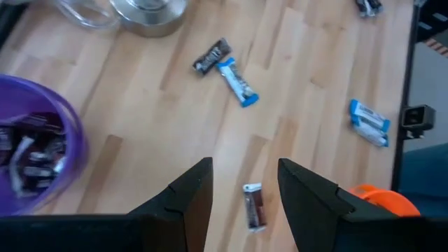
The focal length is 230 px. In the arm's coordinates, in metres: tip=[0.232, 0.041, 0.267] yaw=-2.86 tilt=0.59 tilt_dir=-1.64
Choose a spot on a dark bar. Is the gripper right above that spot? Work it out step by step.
Dark bar: at (211, 57)
Going straight down, the gripper lands at: (195, 173)
Error right in the image ≈ 0.023 m
Error up in the image ≈ 0.197 m
Image right, in the arm's axes = (cos(yaw), sin(yaw)) = (cos(-2.86), sin(-2.86)) = (-0.961, -0.278)
Image up, in the arm's axes = (-sin(yaw), cos(yaw)) = (0.278, -0.961)
Move = error right × image right + error up × image up = 0.023 × (-0.961, -0.278) + 0.197 × (0.278, -0.961) = (0.033, -0.196) m
Target = tip + move = (0.232, 0.041) + (0.033, -0.196) = (0.265, -0.155) m
Length of the move = √(0.033² + (-0.196)²) = 0.199 m
Lined up (within 0.02 m)? 0.199 ≥ 0.02, so no
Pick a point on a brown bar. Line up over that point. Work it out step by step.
Brown bar: at (254, 205)
Going straight down, the gripper lands at: (195, 173)
Error right in the image ≈ 0.099 m
Error up in the image ≈ -0.054 m
Image right, in the arm's axes = (cos(yaw), sin(yaw)) = (cos(-2.86), sin(-2.86)) = (-0.961, -0.278)
Image up, in the arm's axes = (-sin(yaw), cos(yaw)) = (0.278, -0.961)
Move = error right × image right + error up × image up = 0.099 × (-0.961, -0.278) + (-0.054) × (0.278, -0.961) = (-0.110, 0.024) m
Target = tip + move = (0.232, 0.041) + (-0.110, 0.024) = (0.122, 0.065) m
Length of the move = √((-0.110)² + 0.024²) = 0.113 m
Lined up before moving (within 0.02 m)? 0.113 ≥ 0.02, so no
